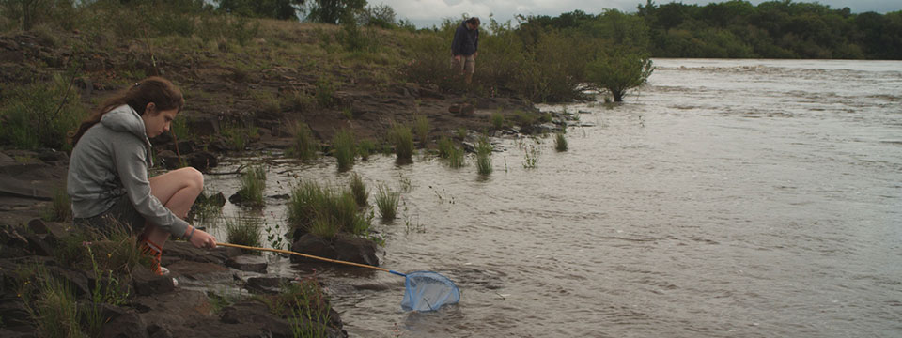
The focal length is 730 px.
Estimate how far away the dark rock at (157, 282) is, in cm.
405.1
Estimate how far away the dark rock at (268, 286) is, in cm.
466.8
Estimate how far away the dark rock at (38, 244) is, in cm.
418.0
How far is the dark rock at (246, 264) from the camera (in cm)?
520.7
